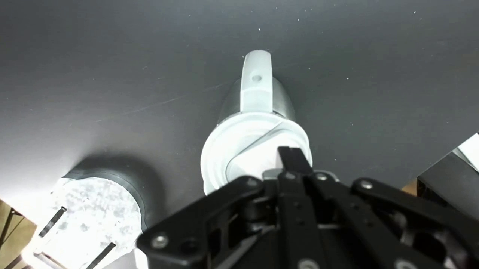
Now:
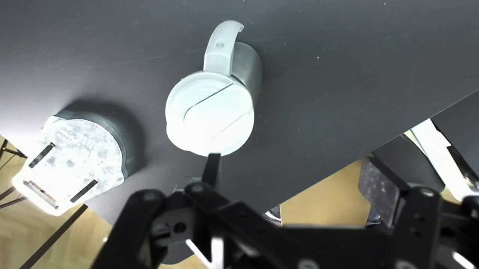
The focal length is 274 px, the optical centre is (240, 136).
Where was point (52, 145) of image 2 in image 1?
[63, 209]
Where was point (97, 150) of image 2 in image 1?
[113, 209]
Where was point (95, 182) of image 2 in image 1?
[113, 245]
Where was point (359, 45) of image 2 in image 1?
[391, 59]
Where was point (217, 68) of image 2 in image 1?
[258, 106]
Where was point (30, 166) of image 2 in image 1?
[41, 235]
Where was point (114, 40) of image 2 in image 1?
[123, 88]
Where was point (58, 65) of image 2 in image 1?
[66, 122]
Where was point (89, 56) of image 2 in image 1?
[98, 108]
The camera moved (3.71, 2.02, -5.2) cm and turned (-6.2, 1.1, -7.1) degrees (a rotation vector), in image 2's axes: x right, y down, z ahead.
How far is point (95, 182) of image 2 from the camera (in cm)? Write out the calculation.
Match in image 1: (113, 245)
Lens distortion: small
With the camera's turn undone = (113, 245) rotated by (6.2, -1.1, 7.1) degrees = (100, 197)
Disparity in y = 197 - 182 = 15 px
Pixels from centre = 197 - 136 = 61 px
Depth = (focal length * move down - pixels from centre * move ahead) / disparity = (274 * 2.02 - 61 * (-5.2)) / 15 = (553.48 - (-317.2)) / 15 = 870.68 / 15 = 58.0 cm
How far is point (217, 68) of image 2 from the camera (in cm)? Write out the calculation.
Match in image 1: (258, 106)
Lens distortion: small
With the camera's turn undone = (258, 106) rotated by (6.2, -1.1, 7.1) degrees = (258, 78)
Disparity in x = 258 - 217 = 41 px
Pixels from centre = 258 - 240 = 18 px
Depth = (focal length * move right - pixels from centre * move ahead) / disparity = (274 * 3.71 - 18 * (-5.2)) / 41 = (1016.54 - (-93.6)) / 41 = 1110.14 / 41 = 27.1 cm
